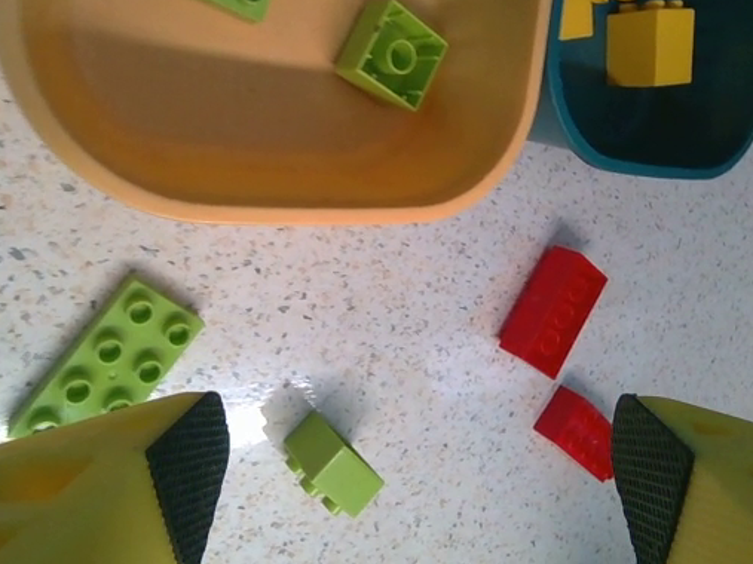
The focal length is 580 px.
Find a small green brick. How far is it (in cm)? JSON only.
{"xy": [333, 462], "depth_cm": 23.1}
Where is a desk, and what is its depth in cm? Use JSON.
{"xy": [428, 257], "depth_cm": 27.9}
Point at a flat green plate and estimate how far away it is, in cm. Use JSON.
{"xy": [109, 355], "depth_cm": 19.9}
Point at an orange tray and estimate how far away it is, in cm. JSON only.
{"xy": [276, 175], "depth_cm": 21.0}
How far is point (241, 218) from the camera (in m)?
0.159
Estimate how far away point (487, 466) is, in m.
0.327
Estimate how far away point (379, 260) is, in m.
0.264
